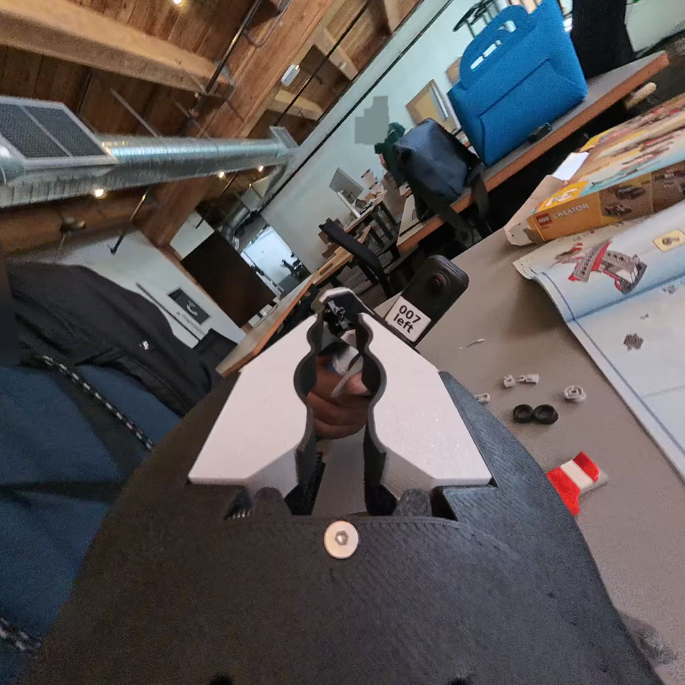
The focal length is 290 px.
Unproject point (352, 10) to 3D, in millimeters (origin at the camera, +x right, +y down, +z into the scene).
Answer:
(158, -5149, 4453)

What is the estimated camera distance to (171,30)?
117.28 inches

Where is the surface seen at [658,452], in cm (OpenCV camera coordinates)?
(17.6, 6.2, 16.0)

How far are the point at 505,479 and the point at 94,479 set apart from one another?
28.8 centimetres

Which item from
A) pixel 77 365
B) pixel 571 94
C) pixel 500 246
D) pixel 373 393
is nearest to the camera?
pixel 373 393

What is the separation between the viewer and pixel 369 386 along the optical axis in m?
0.11

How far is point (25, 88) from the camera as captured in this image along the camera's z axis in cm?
246.4

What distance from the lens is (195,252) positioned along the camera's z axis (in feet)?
7.64

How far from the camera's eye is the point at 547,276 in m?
0.27

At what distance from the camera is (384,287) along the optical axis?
1.62m

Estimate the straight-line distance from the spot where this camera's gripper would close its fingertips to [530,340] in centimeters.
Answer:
22.8

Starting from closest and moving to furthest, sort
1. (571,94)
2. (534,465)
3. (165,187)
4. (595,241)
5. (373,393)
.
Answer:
(534,465) → (373,393) → (595,241) → (571,94) → (165,187)

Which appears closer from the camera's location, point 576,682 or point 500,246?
point 576,682

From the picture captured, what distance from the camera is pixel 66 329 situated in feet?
0.95

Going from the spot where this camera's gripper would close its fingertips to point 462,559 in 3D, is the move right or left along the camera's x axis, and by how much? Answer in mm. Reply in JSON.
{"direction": "right", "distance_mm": 22}

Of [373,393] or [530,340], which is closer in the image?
[373,393]

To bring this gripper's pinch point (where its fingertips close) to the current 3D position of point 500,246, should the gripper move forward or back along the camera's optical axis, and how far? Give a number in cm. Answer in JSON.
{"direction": "forward", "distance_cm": 32.2}

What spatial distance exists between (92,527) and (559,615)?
279 millimetres

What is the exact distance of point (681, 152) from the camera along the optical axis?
0.868 ft

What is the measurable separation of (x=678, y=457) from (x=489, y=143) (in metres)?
1.09

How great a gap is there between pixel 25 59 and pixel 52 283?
371.7cm

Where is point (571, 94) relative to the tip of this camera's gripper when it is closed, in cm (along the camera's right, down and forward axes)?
(64.3, -68.1, 65.4)

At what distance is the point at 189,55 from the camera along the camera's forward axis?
129.96 inches

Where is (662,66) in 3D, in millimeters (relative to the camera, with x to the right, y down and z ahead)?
(763, -658, 685)

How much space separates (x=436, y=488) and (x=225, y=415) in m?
0.06

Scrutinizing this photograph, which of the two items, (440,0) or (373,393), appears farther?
(440,0)

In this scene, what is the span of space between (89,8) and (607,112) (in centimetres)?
381.3
